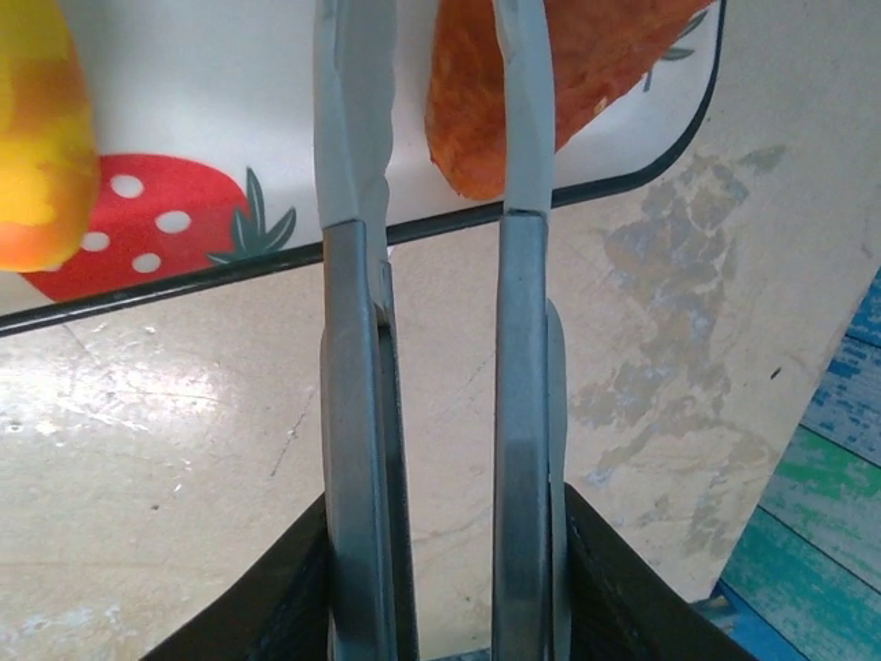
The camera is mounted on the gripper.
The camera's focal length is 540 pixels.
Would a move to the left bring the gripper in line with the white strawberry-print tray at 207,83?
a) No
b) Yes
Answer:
b
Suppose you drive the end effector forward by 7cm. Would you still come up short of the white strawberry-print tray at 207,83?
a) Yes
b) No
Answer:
a
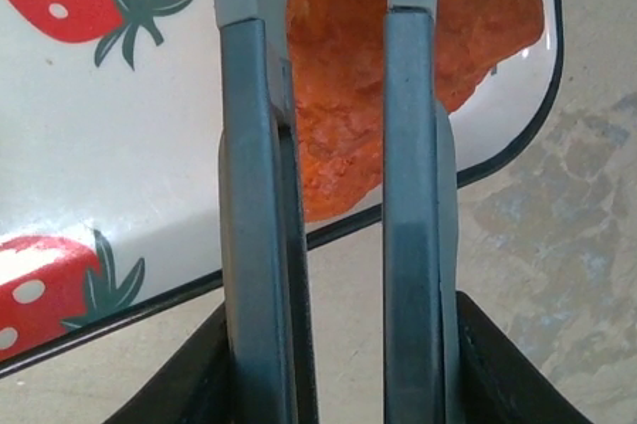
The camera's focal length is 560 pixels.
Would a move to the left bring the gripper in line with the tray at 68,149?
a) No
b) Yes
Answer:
b
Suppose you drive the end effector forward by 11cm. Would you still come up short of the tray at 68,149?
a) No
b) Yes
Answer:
a
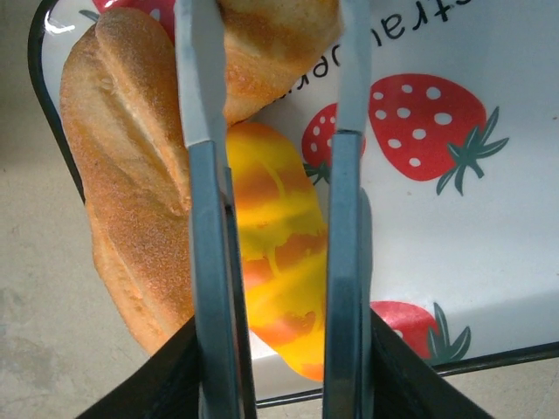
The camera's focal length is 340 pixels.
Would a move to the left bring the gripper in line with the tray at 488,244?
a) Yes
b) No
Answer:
b
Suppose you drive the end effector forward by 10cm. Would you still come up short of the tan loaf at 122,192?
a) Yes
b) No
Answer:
b
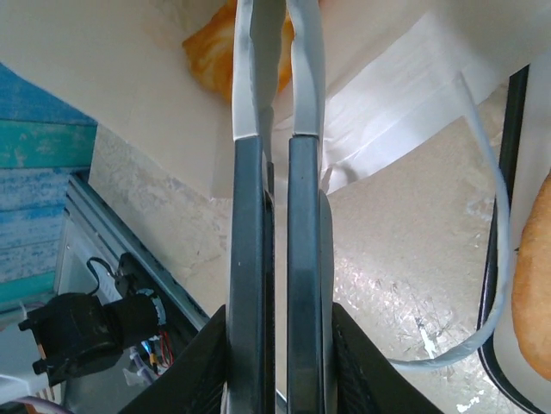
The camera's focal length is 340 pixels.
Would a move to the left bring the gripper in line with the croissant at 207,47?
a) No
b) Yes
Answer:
b
